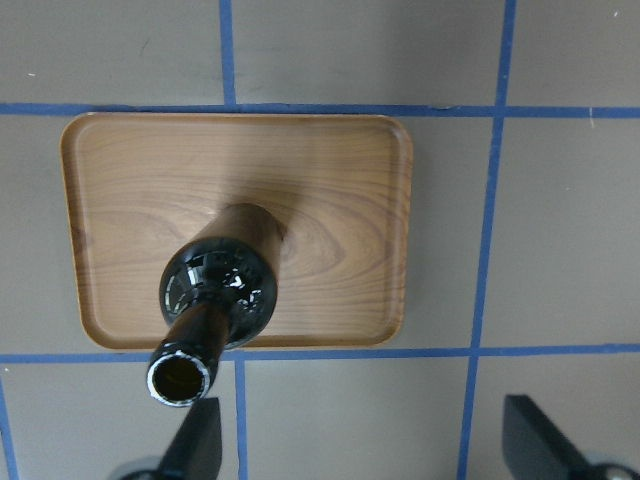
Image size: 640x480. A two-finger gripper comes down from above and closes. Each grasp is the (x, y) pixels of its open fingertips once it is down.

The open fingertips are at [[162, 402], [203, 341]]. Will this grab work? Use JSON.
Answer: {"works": false, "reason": "finger_hits_object"}

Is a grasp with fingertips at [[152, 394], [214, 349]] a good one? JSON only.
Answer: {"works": false, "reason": "finger_hits_object"}

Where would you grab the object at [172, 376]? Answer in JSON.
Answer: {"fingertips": [[147, 314], [247, 355]]}

